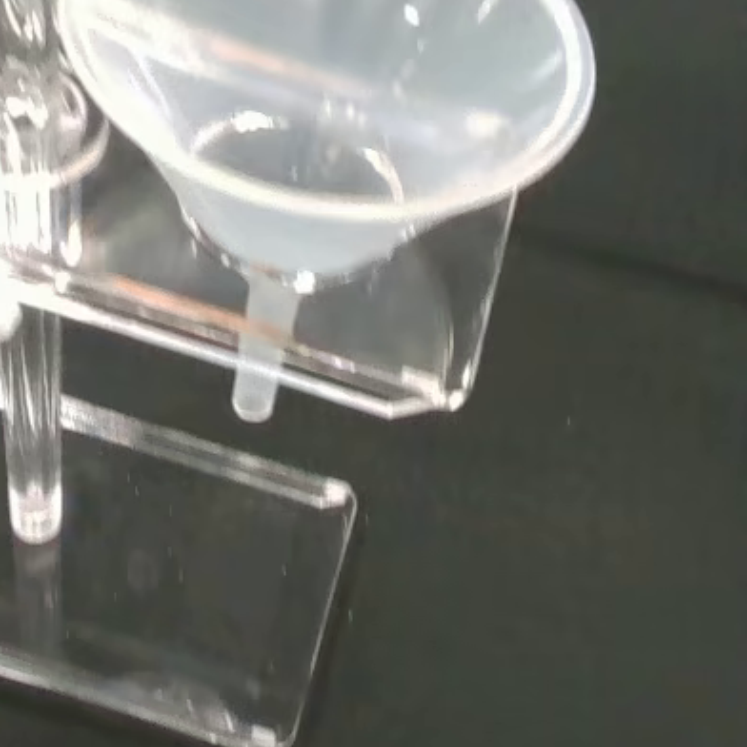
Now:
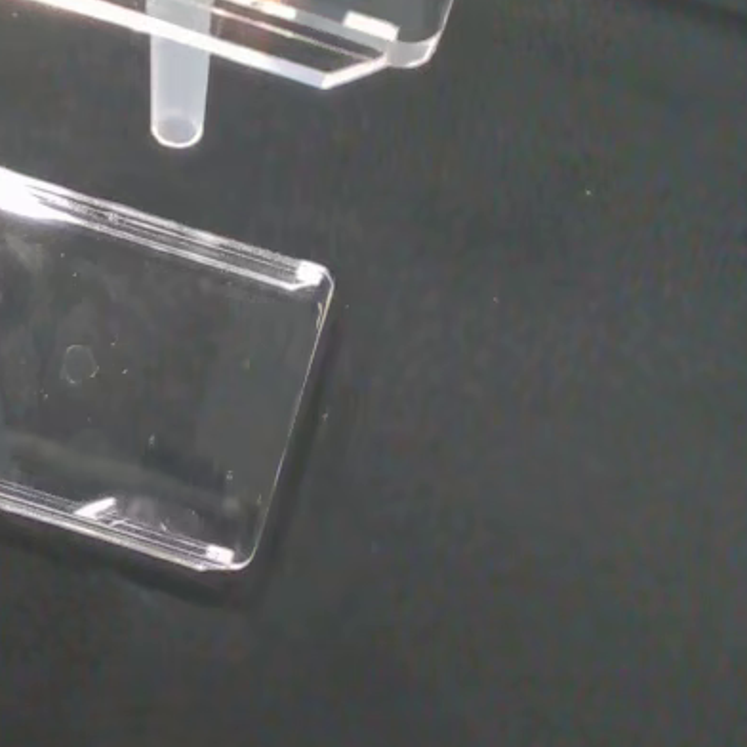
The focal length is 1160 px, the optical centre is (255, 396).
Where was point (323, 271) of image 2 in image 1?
[347, 490]
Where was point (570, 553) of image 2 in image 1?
[565, 740]
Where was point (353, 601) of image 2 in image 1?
out of view
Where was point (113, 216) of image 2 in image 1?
[172, 441]
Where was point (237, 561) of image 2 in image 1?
[278, 746]
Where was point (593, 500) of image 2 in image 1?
[584, 692]
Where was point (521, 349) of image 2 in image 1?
[517, 557]
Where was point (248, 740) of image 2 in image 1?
out of view
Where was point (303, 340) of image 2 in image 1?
[332, 549]
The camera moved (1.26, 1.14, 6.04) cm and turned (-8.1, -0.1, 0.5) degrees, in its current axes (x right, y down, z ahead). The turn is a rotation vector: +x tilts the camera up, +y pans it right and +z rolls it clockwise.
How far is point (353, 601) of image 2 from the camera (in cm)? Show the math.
In image 1: out of view, so can't triangulate
Depth by eye ≈ 30.4 cm
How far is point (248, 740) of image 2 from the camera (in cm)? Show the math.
In image 1: out of view, so can't triangulate
Depth by eye ≈ 28.6 cm
